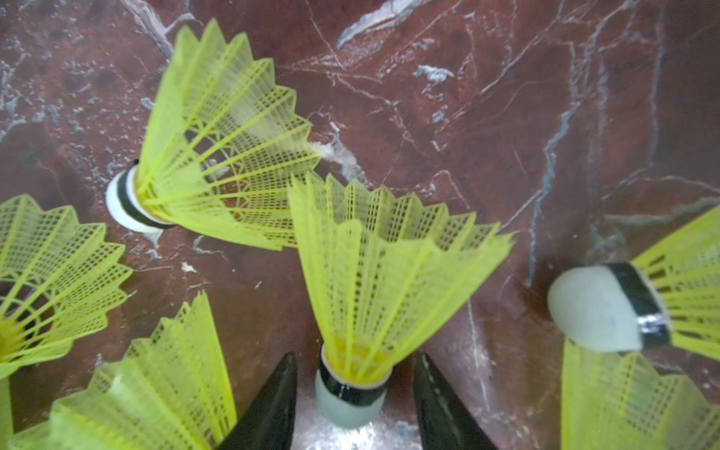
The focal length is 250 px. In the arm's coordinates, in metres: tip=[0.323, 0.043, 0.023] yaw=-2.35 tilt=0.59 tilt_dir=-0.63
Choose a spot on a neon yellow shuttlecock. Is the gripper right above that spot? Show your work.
Neon yellow shuttlecock: pixel (623, 306)
Spot straight below the gripper: (355, 366)
Offset right in the image ≈ 0.082 m
Offset up in the image ≈ 0.025 m
Image right, in the arm's axes = (cos(yaw), sin(yaw)) = (cos(-2.35), sin(-2.35)) = (-0.703, -0.711)
Image up, in the arm's axes = (-sin(yaw), cos(yaw)) = (0.711, -0.703)
Move = offset right × image right + offset up × image up = 0.082 × (-0.703, -0.711) + 0.025 × (0.711, -0.703) = (-0.040, -0.076) m
Target = tip + move = (0.323, 0.043) + (-0.040, -0.076) = (0.283, -0.033) m
Length of the move = √((-0.040)² + (-0.076)²) = 0.086 m
Lined up (within 0.02 m)? 0.086 ≥ 0.02, so no
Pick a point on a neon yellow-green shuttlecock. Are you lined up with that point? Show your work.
Neon yellow-green shuttlecock: pixel (186, 394)
Spot straight below the gripper: (355, 366)
Offset right in the image ≈ -0.050 m
Offset up in the image ≈ -0.001 m
Image right, in the arm's axes = (cos(yaw), sin(yaw)) = (cos(-2.35), sin(-2.35)) = (-0.703, -0.711)
Image up, in the arm's axes = (-sin(yaw), cos(yaw)) = (0.711, -0.703)
Move = offset right × image right + offset up × image up = -0.050 × (-0.703, -0.711) + (-0.001) × (0.711, -0.703) = (0.034, 0.036) m
Target = tip + move = (0.323, 0.043) + (0.034, 0.036) = (0.357, 0.079) m
Length of the move = √(0.034² + 0.036²) = 0.050 m
Lined up (within 0.02 m)? 0.050 ≥ 0.02, so no
